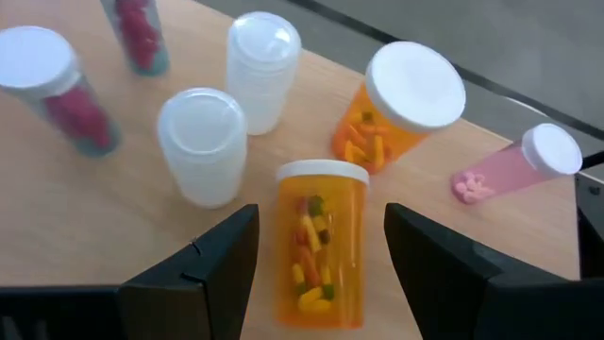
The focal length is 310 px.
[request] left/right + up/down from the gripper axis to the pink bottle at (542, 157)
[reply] Move 10.0 cm to the right and 1.1 cm up to align with the pink bottle at (542, 157).
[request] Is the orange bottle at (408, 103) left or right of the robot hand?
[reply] The orange bottle at (408, 103)? right.
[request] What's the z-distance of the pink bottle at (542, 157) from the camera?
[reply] It's about 13.8 cm away.
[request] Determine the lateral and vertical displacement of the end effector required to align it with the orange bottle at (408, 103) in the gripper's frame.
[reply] In the end effector's frame, pointing the fingers straight at the orange bottle at (408, 103) calls for a shift of 3.4 cm to the right and 3.6 cm up.
